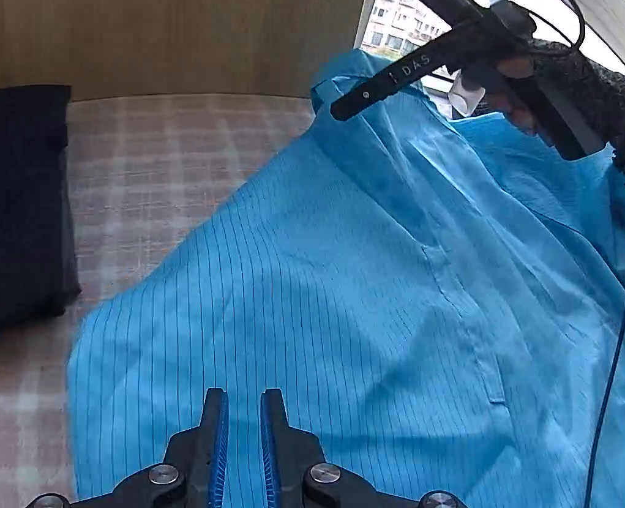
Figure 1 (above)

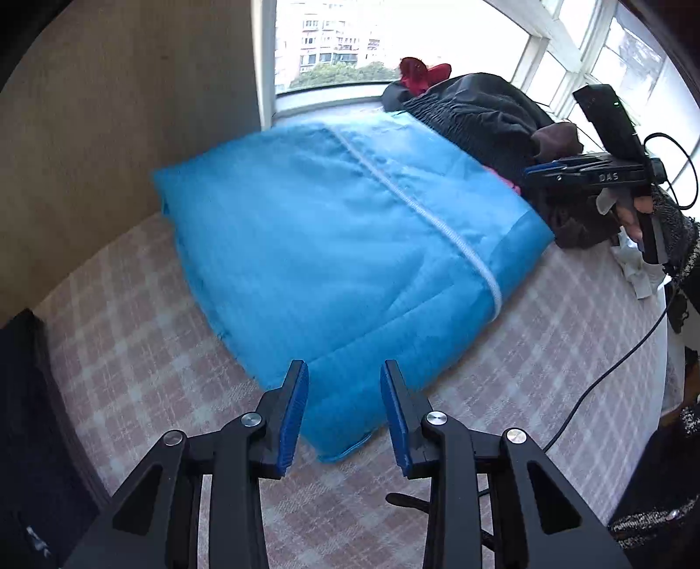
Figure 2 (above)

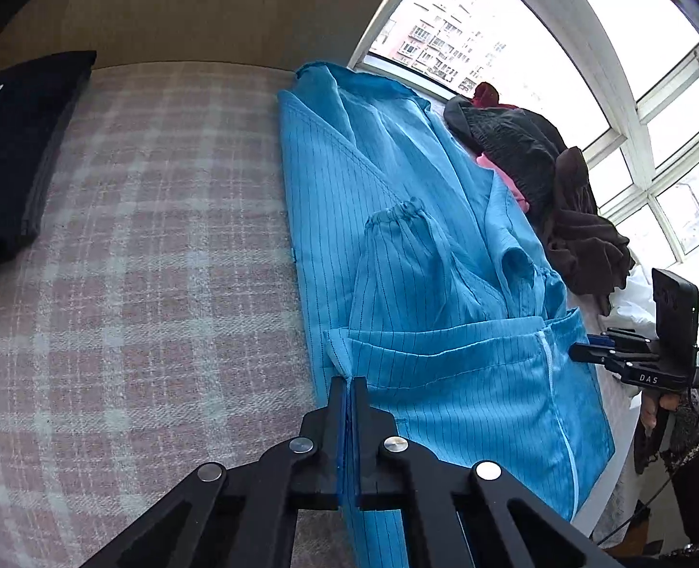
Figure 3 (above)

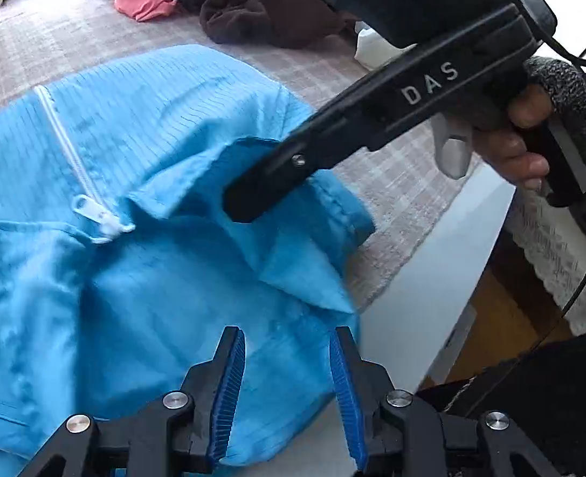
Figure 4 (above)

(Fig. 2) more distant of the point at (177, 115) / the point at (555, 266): the point at (555, 266)
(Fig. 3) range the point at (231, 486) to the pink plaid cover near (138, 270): 5 inches
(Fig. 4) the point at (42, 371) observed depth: 4 inches
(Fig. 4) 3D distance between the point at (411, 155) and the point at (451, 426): 12 inches
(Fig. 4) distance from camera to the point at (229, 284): 7 inches
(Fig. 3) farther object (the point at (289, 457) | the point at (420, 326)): the point at (420, 326)
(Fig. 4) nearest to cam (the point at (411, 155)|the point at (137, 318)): the point at (137, 318)
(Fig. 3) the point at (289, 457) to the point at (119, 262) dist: 5 inches
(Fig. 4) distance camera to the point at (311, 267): 7 inches
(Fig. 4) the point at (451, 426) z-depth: 3 inches
